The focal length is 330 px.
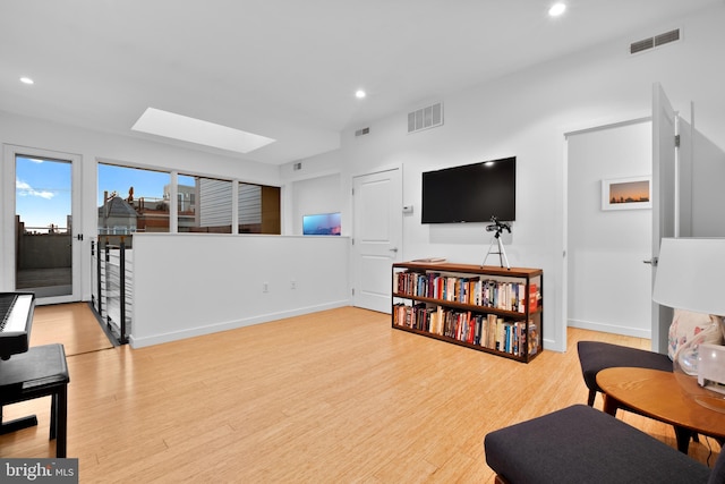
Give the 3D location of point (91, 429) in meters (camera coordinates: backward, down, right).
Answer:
(-1.85, 1.04, -1.51)

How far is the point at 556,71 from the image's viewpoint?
314 cm

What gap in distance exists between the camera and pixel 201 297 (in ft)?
11.9

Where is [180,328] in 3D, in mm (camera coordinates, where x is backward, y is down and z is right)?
(-3463, 897, -1894)

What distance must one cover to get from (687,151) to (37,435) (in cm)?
458

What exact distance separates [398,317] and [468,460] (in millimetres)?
2306

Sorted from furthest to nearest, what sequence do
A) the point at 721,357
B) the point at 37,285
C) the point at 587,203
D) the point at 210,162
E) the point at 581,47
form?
the point at 210,162
the point at 37,285
the point at 587,203
the point at 581,47
the point at 721,357

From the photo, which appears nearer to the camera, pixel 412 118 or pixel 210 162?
pixel 412 118

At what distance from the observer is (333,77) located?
3578 millimetres

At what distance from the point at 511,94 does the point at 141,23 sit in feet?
11.2

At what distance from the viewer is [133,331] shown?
3176mm

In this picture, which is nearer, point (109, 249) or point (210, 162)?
point (109, 249)

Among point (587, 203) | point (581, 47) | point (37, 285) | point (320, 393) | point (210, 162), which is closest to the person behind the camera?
point (320, 393)

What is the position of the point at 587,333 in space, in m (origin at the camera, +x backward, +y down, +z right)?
(-3.66, 1.01, 2.48)

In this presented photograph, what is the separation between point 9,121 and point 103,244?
7.69ft

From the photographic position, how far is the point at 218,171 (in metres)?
6.79

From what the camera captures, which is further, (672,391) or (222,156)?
(222,156)

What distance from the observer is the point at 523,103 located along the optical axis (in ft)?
11.0

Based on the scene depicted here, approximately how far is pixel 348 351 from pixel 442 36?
9.55 feet

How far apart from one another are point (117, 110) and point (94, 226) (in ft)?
6.75

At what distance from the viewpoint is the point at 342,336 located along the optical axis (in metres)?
3.59

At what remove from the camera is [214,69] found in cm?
342

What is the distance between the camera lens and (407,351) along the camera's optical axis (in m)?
3.12
